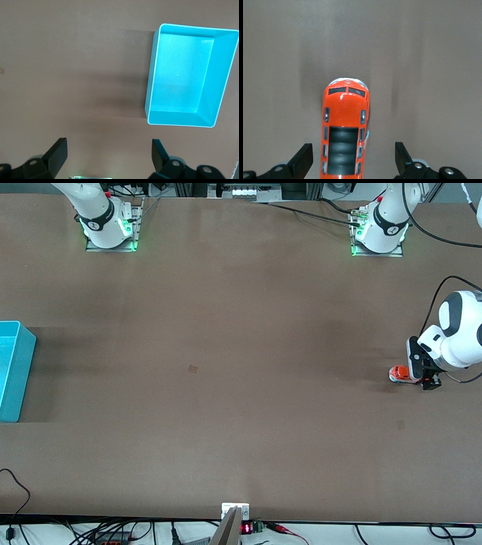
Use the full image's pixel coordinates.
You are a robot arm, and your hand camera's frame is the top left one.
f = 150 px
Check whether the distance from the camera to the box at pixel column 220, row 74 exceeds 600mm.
no
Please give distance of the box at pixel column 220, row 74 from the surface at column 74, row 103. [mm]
approx. 536mm
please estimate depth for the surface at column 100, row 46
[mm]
approx. 514mm
